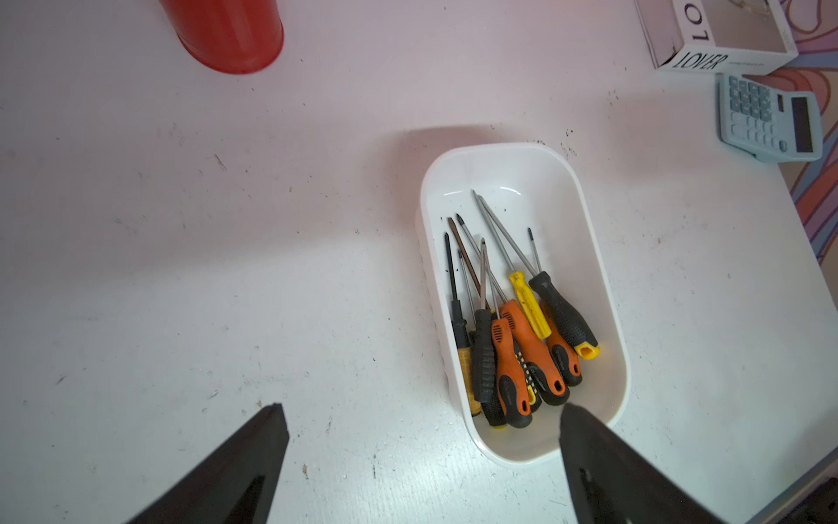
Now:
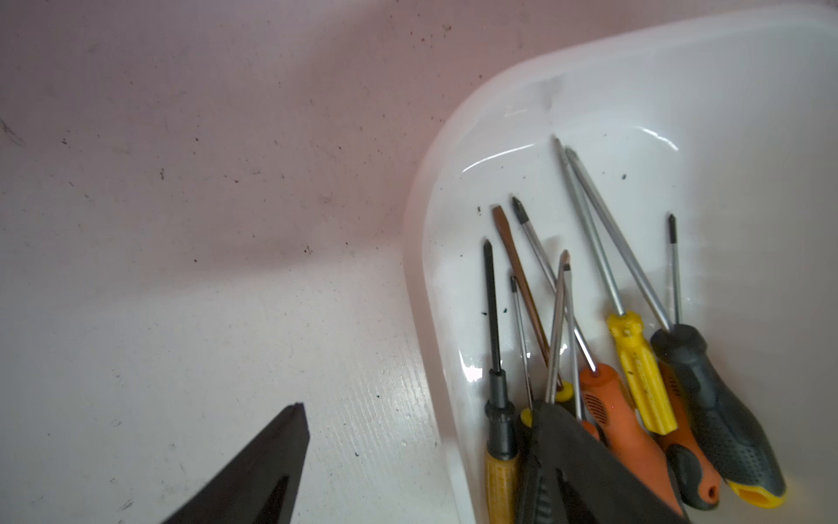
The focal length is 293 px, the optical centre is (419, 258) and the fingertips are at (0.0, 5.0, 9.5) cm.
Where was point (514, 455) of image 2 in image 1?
[468, 345]
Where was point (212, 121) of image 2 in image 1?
[319, 169]
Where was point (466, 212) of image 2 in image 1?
[436, 219]
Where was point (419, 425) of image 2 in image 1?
[412, 339]
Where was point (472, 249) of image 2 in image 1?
[439, 237]
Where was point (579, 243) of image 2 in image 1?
[490, 239]
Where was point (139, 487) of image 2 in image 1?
[225, 380]
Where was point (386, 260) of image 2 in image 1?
[396, 240]
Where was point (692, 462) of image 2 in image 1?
[562, 351]
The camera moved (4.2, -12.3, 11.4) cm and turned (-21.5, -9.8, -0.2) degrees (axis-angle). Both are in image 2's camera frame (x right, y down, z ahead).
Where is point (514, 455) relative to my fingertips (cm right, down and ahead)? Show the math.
Match in image 1: (468, 345)
Lens distortion: small
Without the rotation = (468, 345) rotated by (21.5, 9.8, 0.2) degrees = (519, 234)
Disparity in y = 234 - 455 = -221 px
Pixels from centre = 234 - 258 = -24 px
Depth = (focal length * move down - pixels from centre * move ahead) / disparity = (293 * (-12.3) - (-24) * 11.4) / (-221) = (-3603.9 - (-273.6)) / (-221) = -3330.3 / (-221) = 15.1 cm
Right of the camera ~ 4.9 cm
Down from the camera ~ 9.5 cm
Offset = (right, down, depth) - fingertips = (4.9, 9.5, 15.1) - (0.0, 5.0, 9.5) = (4.9, 4.5, 5.6) cm
Is that point where the fingertips would close? no
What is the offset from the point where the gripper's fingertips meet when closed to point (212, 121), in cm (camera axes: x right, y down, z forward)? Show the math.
Match in image 1: (319, 169)
Lens distortion: small
Without the rotation = (319, 169) rotated by (21.5, 9.8, 0.2) degrees = (358, 34)
Disparity in x = 358 - 212 = 146 px
Pixels from centre = 358 - 419 = -61 px
Depth = (focal length * move right - pixels from centre * move ahead) / disparity = (293 * 4.2 - (-61) * 11.4) / 146 = (1230.6 - (-695.4)) / 146 = 1926 / 146 = 13.2 cm
Right of the camera ~ -9.3 cm
Down from the camera ~ -5.8 cm
Offset = (right, down, depth) - fingertips = (-9.3, -5.8, 13.2) - (0.0, 5.0, 9.5) = (-9.3, -10.8, 3.7) cm
Is that point where the fingertips would close? no
